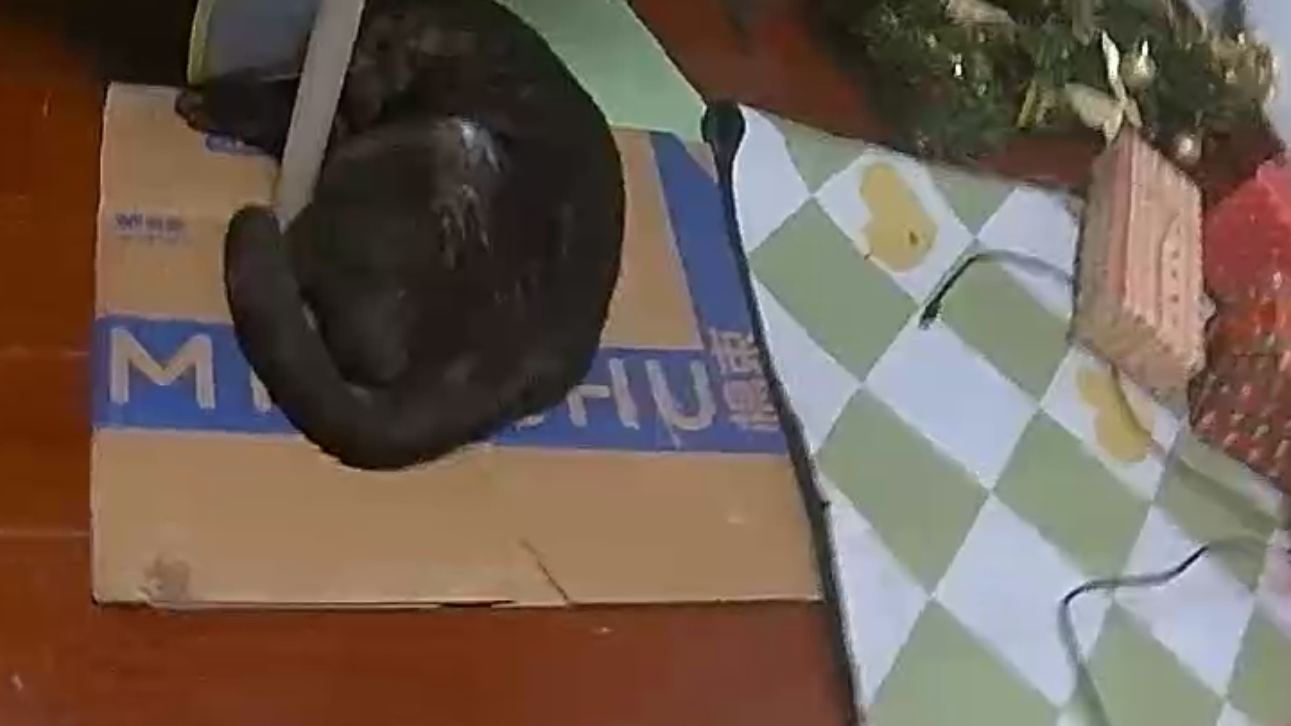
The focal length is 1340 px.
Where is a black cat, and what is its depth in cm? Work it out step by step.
Pixel: (441, 291)
Endpoints: (321, 174), (600, 340)
Size in pixels = √((600 − 321)² + (340 − 174)²) = 325 px
Real size ≈ 19.5 cm
Distance = focal length × real size ÷ size in pixels = 1340 × 19.5 ÷ 325 = 80.4 cm
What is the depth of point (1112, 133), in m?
1.205
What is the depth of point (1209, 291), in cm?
114.5
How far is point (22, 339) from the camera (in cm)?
71.0
